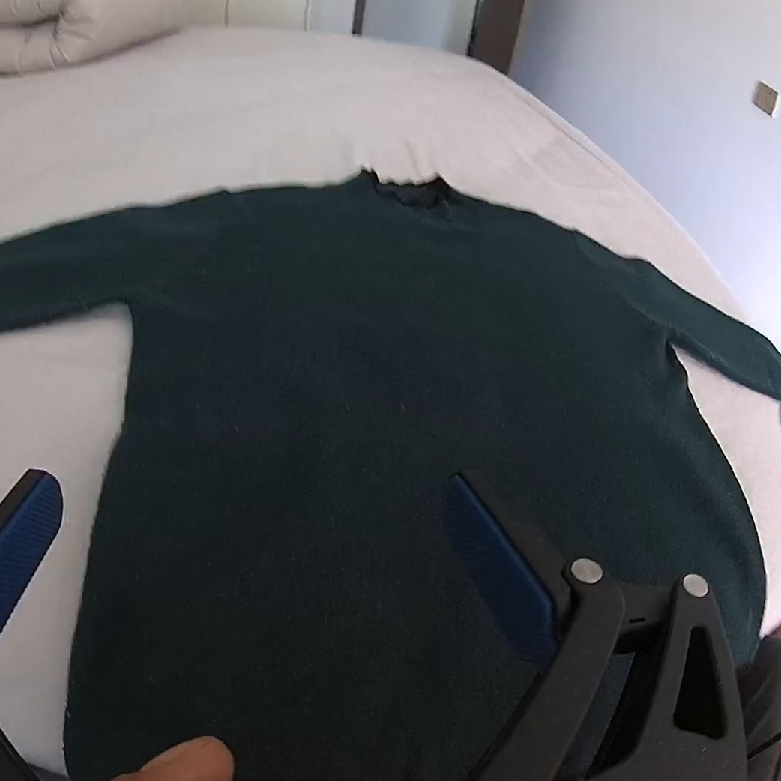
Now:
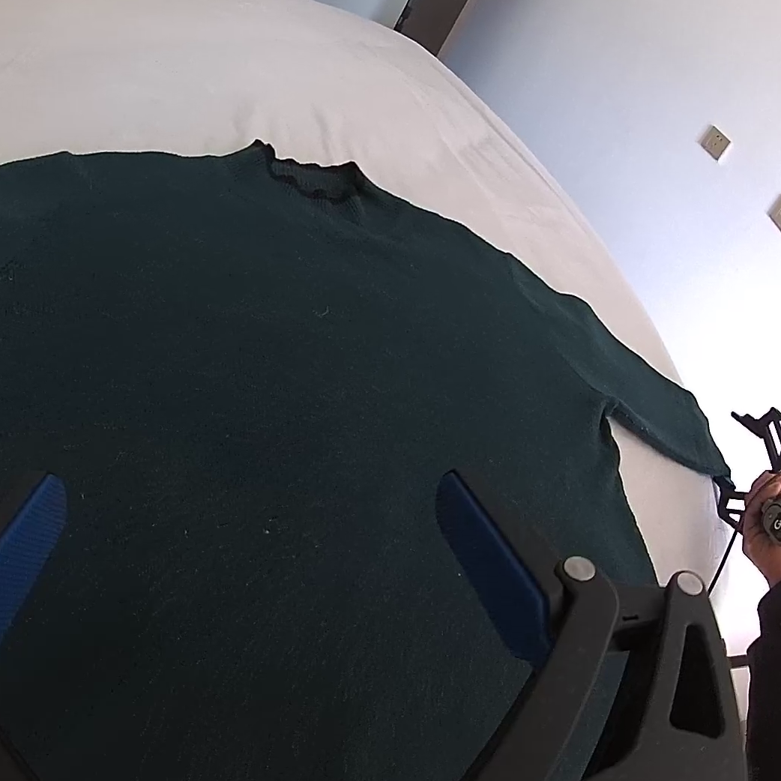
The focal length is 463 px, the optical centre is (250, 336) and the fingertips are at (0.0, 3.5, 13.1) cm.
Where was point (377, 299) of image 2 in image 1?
[467, 268]
